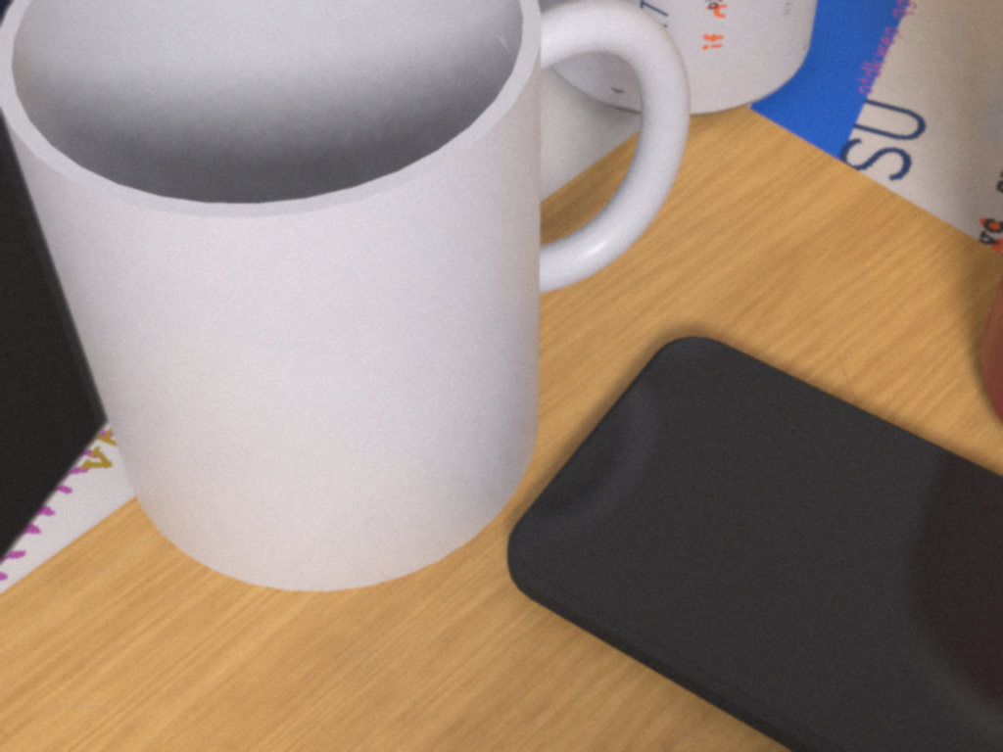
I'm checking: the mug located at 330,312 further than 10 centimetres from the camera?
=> Yes.
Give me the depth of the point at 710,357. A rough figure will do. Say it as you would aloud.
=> Thirty-three centimetres.
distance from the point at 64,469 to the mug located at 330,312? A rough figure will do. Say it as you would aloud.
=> Eighty-one centimetres.
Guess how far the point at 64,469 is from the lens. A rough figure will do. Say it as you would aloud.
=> One hundred one centimetres.
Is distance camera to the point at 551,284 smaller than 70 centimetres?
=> Yes.
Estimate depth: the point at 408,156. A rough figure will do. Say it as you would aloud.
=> Thirty-three centimetres.
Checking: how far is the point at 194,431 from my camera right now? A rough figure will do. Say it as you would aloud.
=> Twenty-seven centimetres.
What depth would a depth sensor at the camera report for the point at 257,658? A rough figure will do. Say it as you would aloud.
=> Thirty centimetres.
